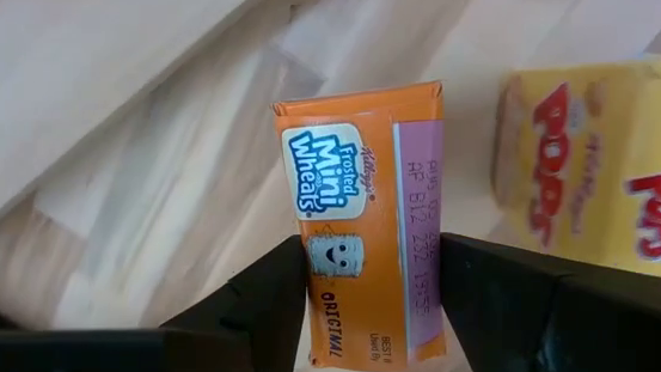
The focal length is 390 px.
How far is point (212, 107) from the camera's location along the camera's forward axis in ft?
0.775

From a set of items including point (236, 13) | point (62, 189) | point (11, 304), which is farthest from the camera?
point (11, 304)

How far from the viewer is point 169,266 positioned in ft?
0.889

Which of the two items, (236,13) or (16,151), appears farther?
(16,151)

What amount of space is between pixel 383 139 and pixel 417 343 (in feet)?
0.178

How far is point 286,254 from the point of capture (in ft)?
0.299

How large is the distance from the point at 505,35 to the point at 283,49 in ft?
0.395

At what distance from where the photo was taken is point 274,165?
24.1 cm

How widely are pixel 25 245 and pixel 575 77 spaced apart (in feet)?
1.155

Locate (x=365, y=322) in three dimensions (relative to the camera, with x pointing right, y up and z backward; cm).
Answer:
(0.9, -3.6, -10.1)

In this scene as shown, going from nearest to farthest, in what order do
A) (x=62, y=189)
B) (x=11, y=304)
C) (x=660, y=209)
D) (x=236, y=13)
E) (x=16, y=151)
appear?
(x=660, y=209)
(x=236, y=13)
(x=16, y=151)
(x=62, y=189)
(x=11, y=304)

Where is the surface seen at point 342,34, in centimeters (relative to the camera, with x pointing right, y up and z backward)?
(0.7, 8.4, -21.4)

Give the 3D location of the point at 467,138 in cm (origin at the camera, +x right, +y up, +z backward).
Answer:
(7.8, 2.7, -21.9)

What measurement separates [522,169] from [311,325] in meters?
0.117

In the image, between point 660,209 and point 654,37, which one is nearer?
point 660,209

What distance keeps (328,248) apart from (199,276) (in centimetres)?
20.0

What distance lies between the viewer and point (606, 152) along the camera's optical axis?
107 mm

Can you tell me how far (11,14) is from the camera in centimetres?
18.9

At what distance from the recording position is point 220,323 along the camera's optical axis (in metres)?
0.061

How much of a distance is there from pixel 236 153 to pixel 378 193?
0.166 meters

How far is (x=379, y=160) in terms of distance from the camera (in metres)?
0.092

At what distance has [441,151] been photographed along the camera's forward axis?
94 mm

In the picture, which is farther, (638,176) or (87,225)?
(87,225)
